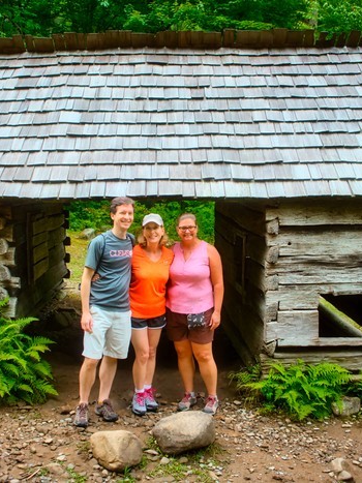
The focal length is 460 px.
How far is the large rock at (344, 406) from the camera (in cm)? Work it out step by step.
Opposite edges: (331, 406), (361, 406)
Actual size ≈ 33.9 cm
Apparent size = 361 − 331 = 30 px
Depth = focal length × actual size ÷ apparent size = 460 × 33.9 ÷ 30 = 519.8 cm
